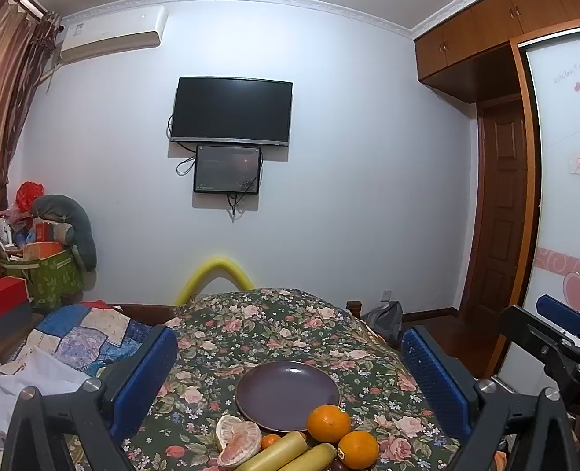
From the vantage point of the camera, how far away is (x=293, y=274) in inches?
70.67

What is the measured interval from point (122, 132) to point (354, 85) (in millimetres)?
1606

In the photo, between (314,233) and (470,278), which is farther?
(470,278)

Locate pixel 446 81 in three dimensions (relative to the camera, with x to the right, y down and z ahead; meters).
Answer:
(1.236, -1.252, 1.640)

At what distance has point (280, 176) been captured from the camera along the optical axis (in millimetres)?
1684

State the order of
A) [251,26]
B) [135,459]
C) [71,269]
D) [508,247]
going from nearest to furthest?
[135,459] → [71,269] → [251,26] → [508,247]

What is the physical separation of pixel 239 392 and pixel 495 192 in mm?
2326

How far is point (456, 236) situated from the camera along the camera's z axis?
2079 mm

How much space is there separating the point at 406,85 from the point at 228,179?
5.161 ft

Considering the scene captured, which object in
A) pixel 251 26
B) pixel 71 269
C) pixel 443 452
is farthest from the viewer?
pixel 251 26

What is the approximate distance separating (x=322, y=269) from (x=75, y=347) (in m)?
1.535

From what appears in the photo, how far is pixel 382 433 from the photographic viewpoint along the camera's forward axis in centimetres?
33.9

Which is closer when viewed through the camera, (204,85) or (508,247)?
(204,85)

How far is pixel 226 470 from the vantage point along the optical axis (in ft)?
0.833

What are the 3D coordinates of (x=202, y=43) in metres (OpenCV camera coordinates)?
(-0.591, -1.317, 1.432)

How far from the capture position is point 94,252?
4.612ft

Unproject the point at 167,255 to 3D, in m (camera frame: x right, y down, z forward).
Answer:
(-0.777, 0.117, 1.592)

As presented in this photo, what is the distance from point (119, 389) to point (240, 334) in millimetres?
726

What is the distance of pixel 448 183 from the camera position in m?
1.978

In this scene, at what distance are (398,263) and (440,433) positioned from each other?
1.752 metres

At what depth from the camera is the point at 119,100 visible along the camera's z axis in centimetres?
137.3

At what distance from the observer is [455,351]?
63.91 inches

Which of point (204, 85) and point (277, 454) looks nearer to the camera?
point (277, 454)
